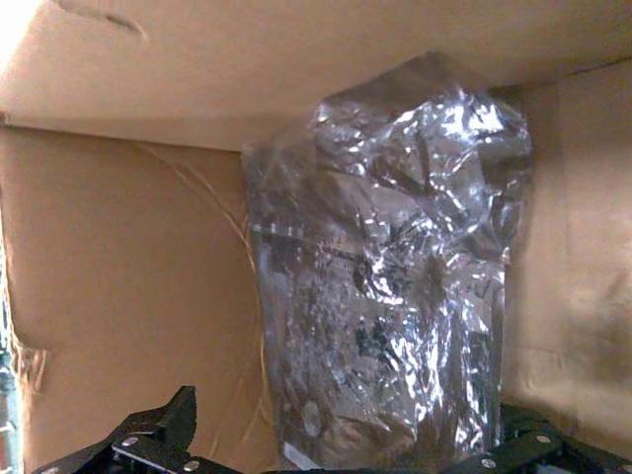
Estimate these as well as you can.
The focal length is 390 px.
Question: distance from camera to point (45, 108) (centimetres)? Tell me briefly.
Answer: 15.5 cm, roughly.

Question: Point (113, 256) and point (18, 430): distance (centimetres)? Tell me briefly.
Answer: They're about 8.5 cm apart.

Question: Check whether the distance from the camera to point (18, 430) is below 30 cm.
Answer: Yes.

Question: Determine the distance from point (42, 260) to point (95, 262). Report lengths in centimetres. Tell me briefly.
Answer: Approximately 2.2 cm.

